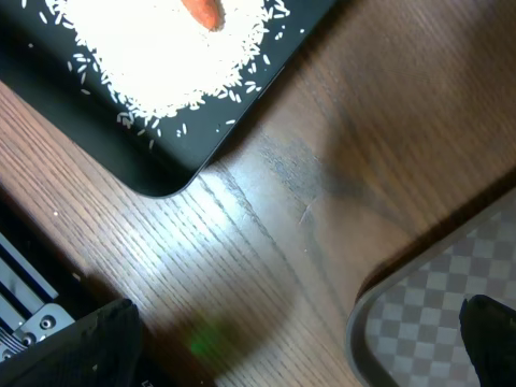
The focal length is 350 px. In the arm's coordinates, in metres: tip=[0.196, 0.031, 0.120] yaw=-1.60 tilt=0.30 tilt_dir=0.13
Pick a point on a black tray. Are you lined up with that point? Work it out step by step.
Black tray: pixel (26, 48)
Where the gripper would land: (306, 214)
Error right in the picture ≈ -0.178 m
Error up in the picture ≈ 0.104 m
Picture right, in the arm's axes = (cos(yaw), sin(yaw)) = (cos(-1.60), sin(-1.60)) = (-0.029, -1.000)
Picture up, in the arm's axes = (-sin(yaw), cos(yaw)) = (1.000, -0.029)
Move = error right * picture right + error up * picture up = -0.178 * (-0.029, -1.000) + 0.104 * (1.000, -0.029) = (0.109, 0.175) m
Target = tip + move = (0.196, 0.031) + (0.109, 0.175) = (0.305, 0.206) m
Distance to move = sqrt(0.109^2 + 0.175^2) = 0.206 m
Lined up (within 0.02 m)? 0.206 >= 0.02, so no
